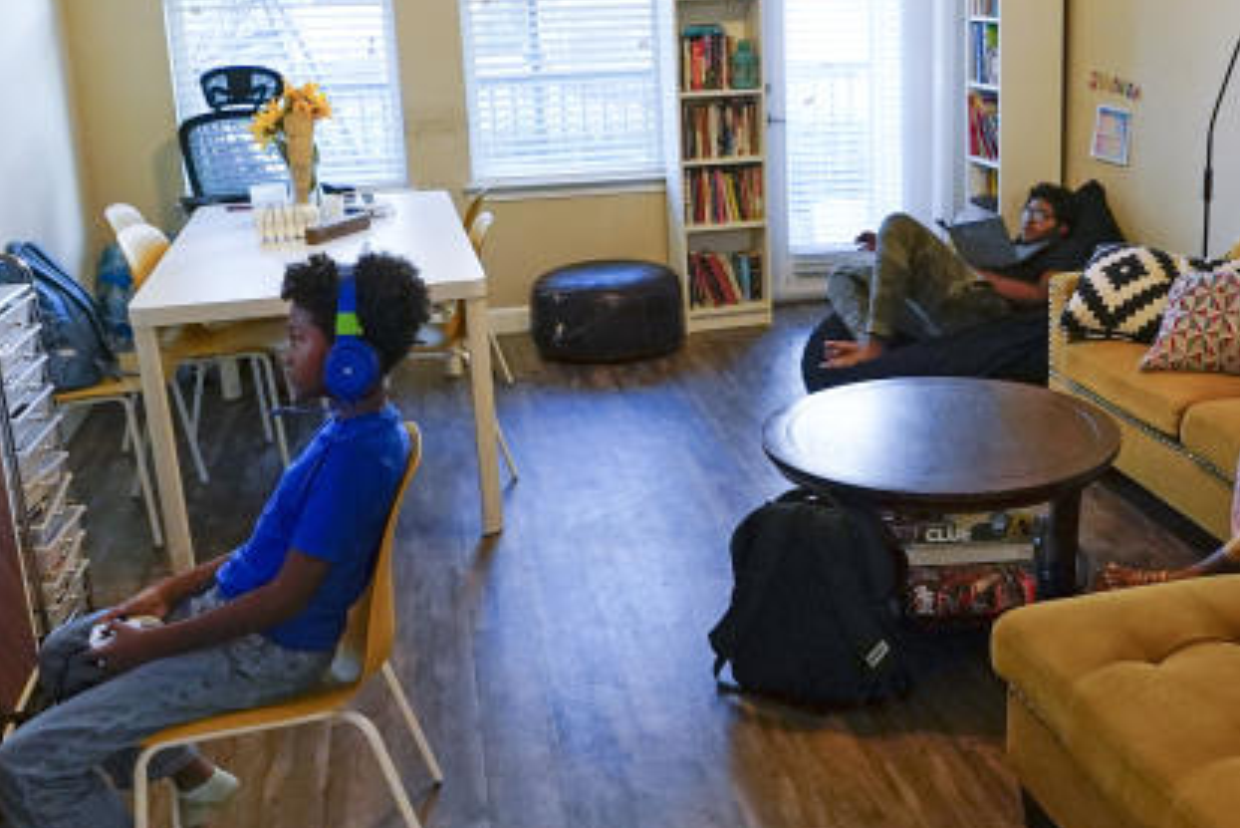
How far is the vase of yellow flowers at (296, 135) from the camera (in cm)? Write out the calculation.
Edge pixels: (317, 83), (295, 202)
Actual span ≈ 39.9 cm
Span in pixels = sqrt((317 - 295)^2 + (202 - 83)^2) = 121 px
Focal length ≈ 1250 px
Depth = focal length * actual span / span in pixels = 1250 * 39.9 / 121 = 412.2 cm
